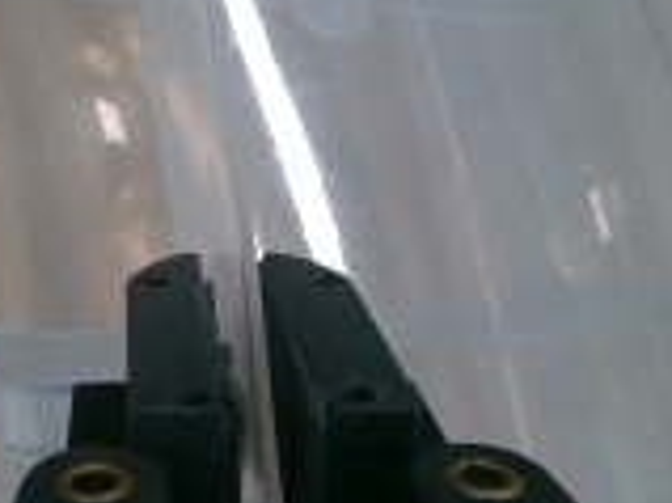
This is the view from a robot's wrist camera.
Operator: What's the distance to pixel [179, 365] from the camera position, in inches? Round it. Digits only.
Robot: 3
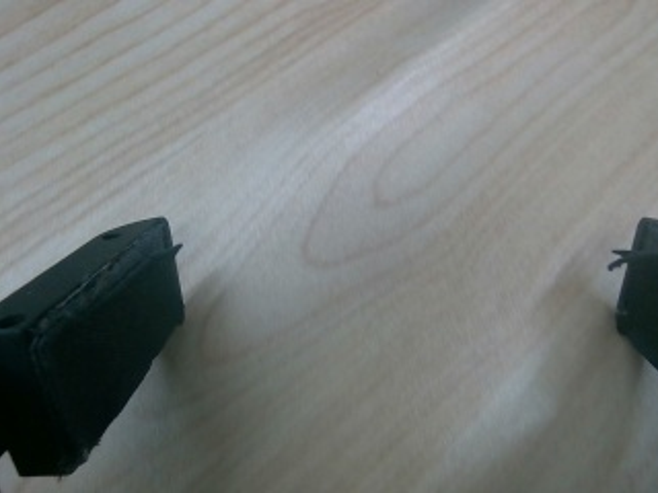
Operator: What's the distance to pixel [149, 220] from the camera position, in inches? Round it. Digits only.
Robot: 3
